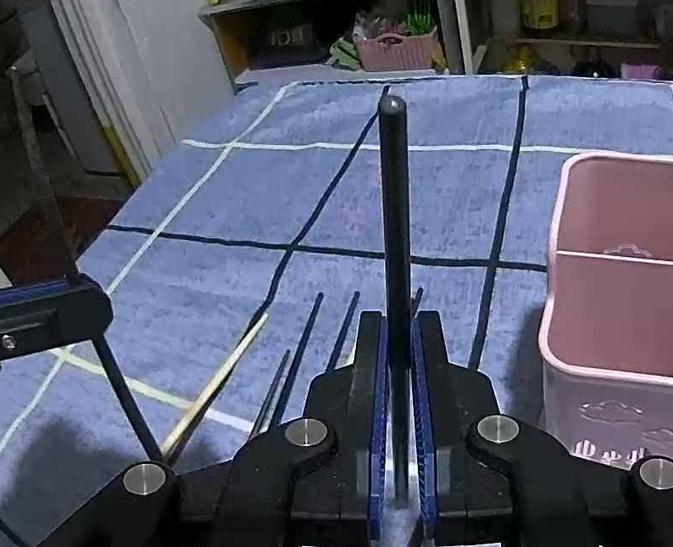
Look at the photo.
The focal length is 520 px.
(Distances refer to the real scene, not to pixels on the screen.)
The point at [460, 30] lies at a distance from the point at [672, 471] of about one hundred twenty-eight centimetres.
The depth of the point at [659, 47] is one hundred sixteen centimetres.
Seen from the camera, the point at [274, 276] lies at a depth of forty-one centimetres.
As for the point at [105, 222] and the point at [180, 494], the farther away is the point at [105, 222].
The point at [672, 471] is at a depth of six centimetres.
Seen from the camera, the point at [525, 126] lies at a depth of forty-seven centimetres.
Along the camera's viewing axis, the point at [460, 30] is one hundred fifteen centimetres out.
